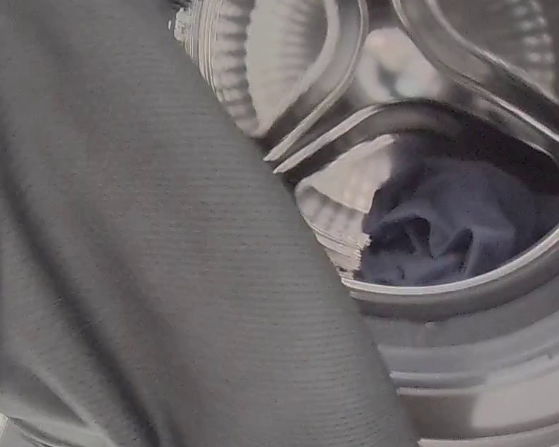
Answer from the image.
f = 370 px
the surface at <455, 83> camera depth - 39.3 cm.
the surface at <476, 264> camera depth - 26.5 cm.
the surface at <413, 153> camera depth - 43.9 cm.
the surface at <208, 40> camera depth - 45.9 cm.
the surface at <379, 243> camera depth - 36.8 cm.
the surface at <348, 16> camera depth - 39.6 cm.
